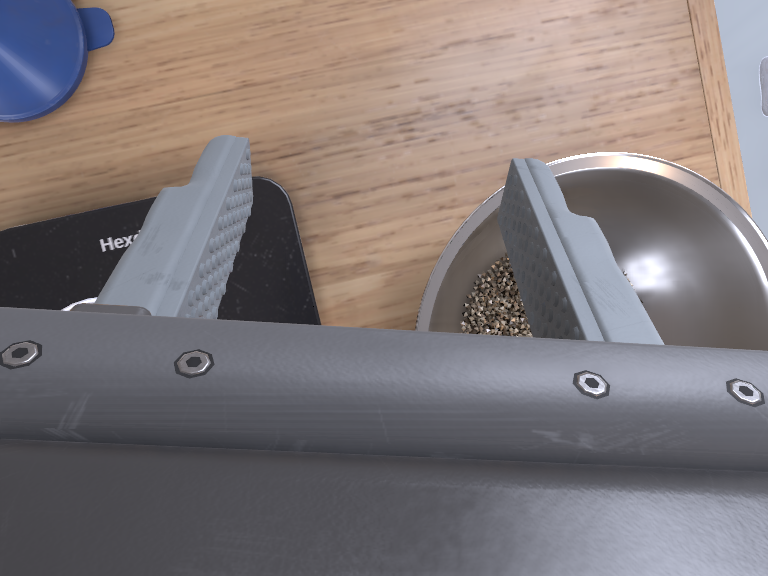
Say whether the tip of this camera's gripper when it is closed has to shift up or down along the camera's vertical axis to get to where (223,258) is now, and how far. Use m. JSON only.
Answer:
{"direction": "down", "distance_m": 0.024}

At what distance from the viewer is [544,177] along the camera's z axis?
5.81 inches

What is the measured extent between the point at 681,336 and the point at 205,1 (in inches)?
13.19

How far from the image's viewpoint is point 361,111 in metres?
0.342

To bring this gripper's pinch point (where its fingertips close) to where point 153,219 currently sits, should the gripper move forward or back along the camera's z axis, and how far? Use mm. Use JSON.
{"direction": "back", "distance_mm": 43}

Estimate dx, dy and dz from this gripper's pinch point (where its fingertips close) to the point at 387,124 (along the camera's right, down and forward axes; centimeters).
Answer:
(0.3, -6.7, 18.3)

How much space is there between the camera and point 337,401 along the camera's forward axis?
6.9 cm

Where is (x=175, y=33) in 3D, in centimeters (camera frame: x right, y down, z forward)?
(-11.9, -14.5, 32.8)

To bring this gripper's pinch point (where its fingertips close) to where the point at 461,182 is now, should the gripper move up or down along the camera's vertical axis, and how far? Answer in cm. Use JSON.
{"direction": "up", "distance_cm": 3.4}

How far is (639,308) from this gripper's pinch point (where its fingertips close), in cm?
8.0

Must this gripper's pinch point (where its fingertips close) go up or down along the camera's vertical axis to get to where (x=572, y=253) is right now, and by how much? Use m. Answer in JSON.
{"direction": "down", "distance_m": 0.023}

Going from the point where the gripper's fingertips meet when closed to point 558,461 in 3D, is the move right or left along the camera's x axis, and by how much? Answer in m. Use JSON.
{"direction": "right", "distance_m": 0.022}

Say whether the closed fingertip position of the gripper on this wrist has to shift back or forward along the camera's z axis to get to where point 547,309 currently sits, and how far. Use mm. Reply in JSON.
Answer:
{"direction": "back", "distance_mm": 42}

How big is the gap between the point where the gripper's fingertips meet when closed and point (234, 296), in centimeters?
18.4

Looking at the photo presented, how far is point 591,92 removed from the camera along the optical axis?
0.357 metres

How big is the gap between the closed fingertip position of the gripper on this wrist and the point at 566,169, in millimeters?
140

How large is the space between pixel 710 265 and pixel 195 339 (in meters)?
0.308

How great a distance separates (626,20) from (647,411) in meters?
0.357

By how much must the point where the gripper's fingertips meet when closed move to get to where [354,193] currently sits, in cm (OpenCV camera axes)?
(-1.6, -2.6, 18.3)

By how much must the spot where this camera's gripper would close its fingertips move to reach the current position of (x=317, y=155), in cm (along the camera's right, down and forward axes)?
(-3.8, -4.8, 18.0)
